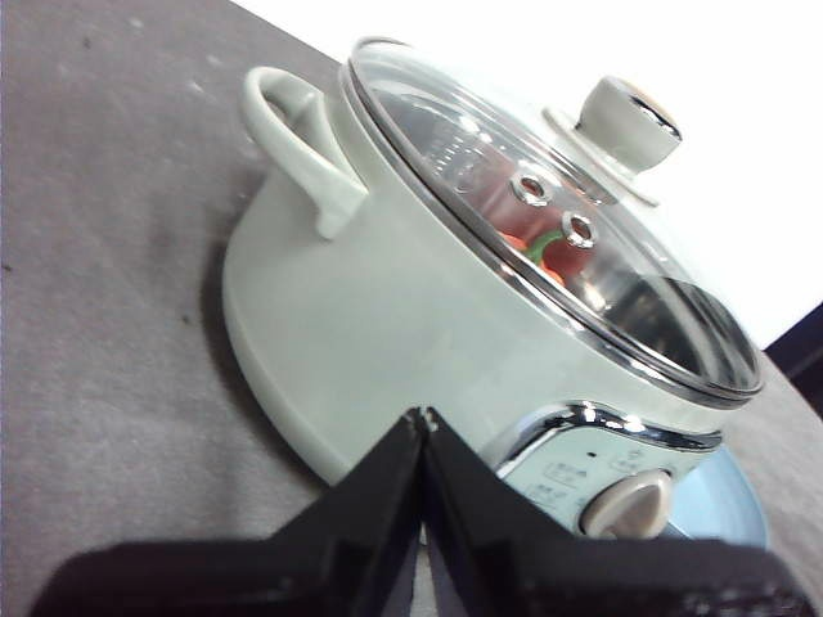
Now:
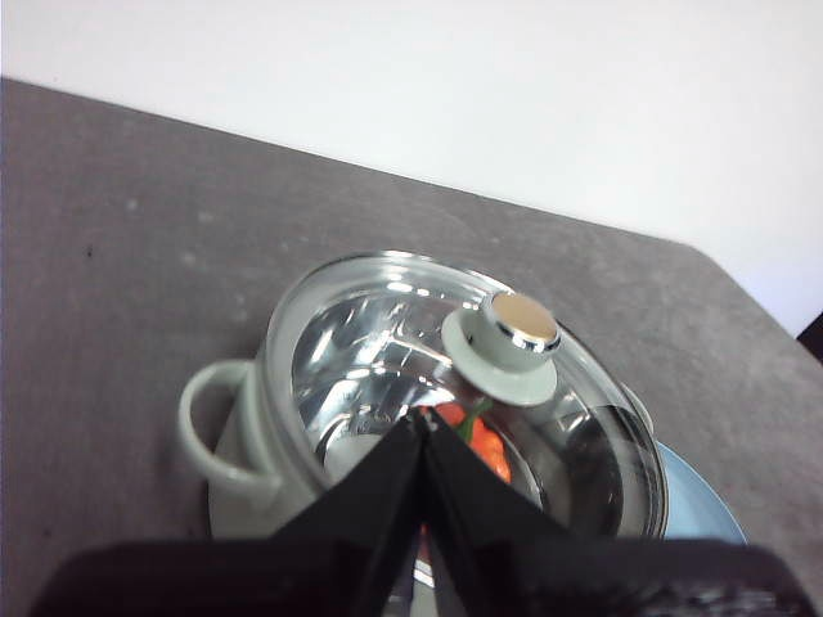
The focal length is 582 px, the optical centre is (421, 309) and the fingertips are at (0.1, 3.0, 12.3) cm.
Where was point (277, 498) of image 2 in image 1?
[358, 213]
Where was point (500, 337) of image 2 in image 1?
[629, 107]
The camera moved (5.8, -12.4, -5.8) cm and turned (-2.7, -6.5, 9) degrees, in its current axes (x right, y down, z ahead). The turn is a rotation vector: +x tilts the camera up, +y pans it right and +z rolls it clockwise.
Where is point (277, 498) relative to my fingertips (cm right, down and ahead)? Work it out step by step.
Match in image 1: (358, 213)
Lens distortion: small
Without the rotation = (358, 213) rotated by (2.7, 6.5, -9) degrees = (407, 191)
Shift in y = 191 - 498 = -307 px
Pixels from centre = 191 - 309 = -118 px
Depth = (focal length * move down - pixels from centre * move ahead) / shift = (582 * (-12.4) - (-118) * (-5.8)) / (-307) = (-7216.8 - 684.4) / (-307) = -7901.2 / (-307) = 25.7 cm
Right of the camera = (x - centre x) * depth / focal length = (277 - 421) * 25.7 / 582 = -6.4 cm
Down from the camera = (y - centre y) * depth / focal length = (498 - 309) * 25.7 / 582 = 8.3 cm
Offset = (right, down, depth) - fingertips = (-6.4, 8.3, 25.7) - (0.1, 3.0, 12.3) = (-6.5, 5.3, 13.4) cm
Between the fingers? no
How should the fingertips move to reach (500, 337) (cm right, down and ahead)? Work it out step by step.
Match in image 1: (629, 107)
Lens distortion: small
Without the rotation = (629, 107) rotated by (2.7, 6.5, -9) degrees = (672, 28)
Shift in y = 28 - 337 = -309 px
Pixels from centre = 28 - 309 = -281 px
Depth = (focal length * move down - pixels from centre * move ahead) / shift = (582 * (-12.4) - (-281) * (-5.8)) / (-309) = (-7216.8 - 1629.8) / (-309) = -8846.6 / (-309) = 28.6 cm
Right of the camera = (x - centre x) * depth / focal length = (500 - 421) * 28.6 / 582 = 3.9 cm
Down from the camera = (y - centre y) * depth / focal length = (337 - 309) * 28.6 / 582 = 1.4 cm
Offset = (right, down, depth) - fingertips = (3.9, 1.4, 28.6) - (0.1, 3.0, 12.3) = (3.8, -1.6, 16.3) cm
Between the fingers? no
